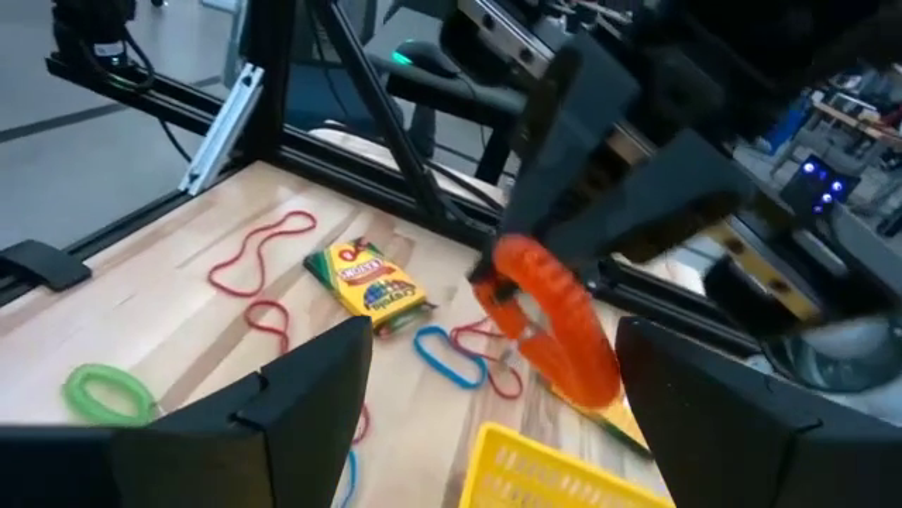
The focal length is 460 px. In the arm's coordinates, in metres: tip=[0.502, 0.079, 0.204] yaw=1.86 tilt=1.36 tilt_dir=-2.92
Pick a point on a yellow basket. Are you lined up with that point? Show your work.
Yellow basket: pixel (524, 474)
Going straight down, the gripper lands: below the image
Offset right in the image ≈ 0.093 m
Offset up in the image ≈ 0.084 m
Image right, in the arm's axes = (cos(yaw), sin(yaw)) = (cos(1.86), sin(1.86)) = (-0.285, 0.958)
Image up, in the arm's axes = (-sin(yaw), cos(yaw)) = (-0.958, -0.285)
Move = offset right × image right + offset up × image up = 0.093 × (-0.285, 0.958) + 0.084 × (-0.958, -0.285) = (-0.107, 0.065) m
Target = tip + move = (0.502, 0.079) + (-0.107, 0.065) = (0.395, 0.144) m
Length of the move = √((-0.107)² + 0.065²) = 0.125 m
Lined up (within 0.02 m)? 0.125 ≥ 0.02, so no
